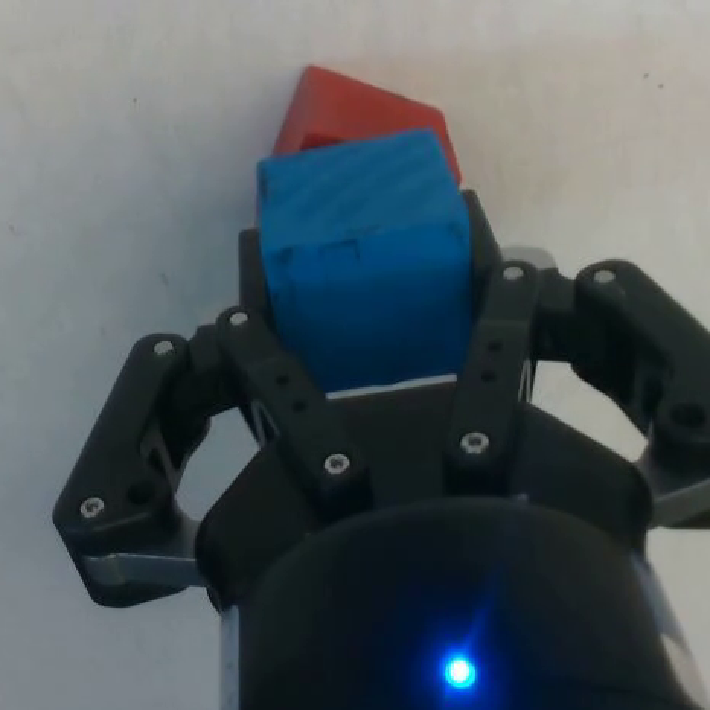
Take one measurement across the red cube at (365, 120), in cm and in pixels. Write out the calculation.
Actual span ≈ 5.1 cm
Edge pixels: (288, 109), (448, 133)
Span in pixels = √((448 - 288)² + (133 - 109)²) = 162 px
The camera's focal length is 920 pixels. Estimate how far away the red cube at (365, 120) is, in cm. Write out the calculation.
Distance from the camera = focal length × actual span / span in pixels = 920 × 5.1 / 162 = 29.0 cm
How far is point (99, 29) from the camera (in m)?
0.297
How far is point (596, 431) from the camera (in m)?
0.399
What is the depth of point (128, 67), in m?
0.304
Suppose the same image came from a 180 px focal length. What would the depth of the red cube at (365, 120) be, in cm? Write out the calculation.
Distance from the camera = focal length × actual span / span in pixels = 180 × 5.1 / 162 = 5.7 cm
